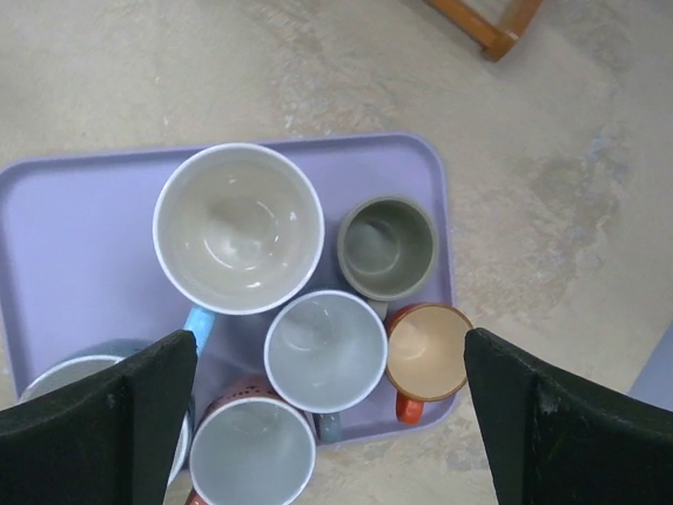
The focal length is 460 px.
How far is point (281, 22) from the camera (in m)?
0.319
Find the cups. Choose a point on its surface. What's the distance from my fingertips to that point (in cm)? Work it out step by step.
Where the fingertips would meet: pixel (329, 337), depth ≈ 15.0 cm
Cups: pixel (240, 229), depth ≈ 31.8 cm
Forward = object depth − fingertip depth = 31.8 − 15.0 = 16.8 cm
Right of the fingertips ≈ -6.3 cm
Down from the fingertips ≈ -5.6 cm
Distance = √(forward² + right² + down²) = √(16.8² + (-6.3)² + (-5.6)²) = 18.8 cm
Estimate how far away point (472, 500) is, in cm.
38.0
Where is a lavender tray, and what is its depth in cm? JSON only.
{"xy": [68, 235], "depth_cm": 30.4}
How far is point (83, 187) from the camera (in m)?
0.303
